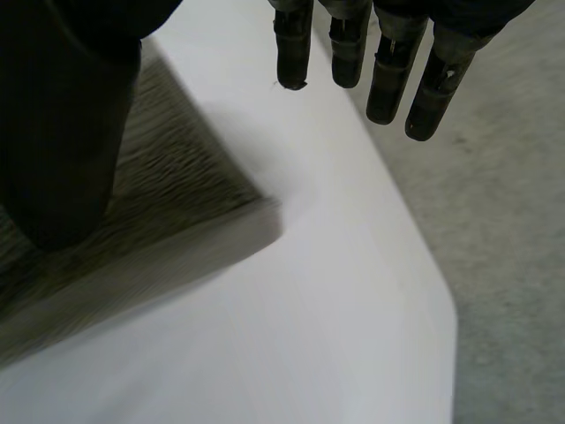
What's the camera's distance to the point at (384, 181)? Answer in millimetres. The point at (384, 181) appears at a camera distance of 499 millimetres.
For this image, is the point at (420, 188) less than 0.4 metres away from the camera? Nope
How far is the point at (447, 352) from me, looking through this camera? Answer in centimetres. The point at (447, 352) appears at a camera distance of 44.4 centimetres.
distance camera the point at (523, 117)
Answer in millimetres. The point at (523, 117) sits 439 millimetres from the camera.
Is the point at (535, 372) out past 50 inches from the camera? Nope
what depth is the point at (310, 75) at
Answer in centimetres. Seen from the camera, the point at (310, 75) lies at a depth of 43.4 centimetres.
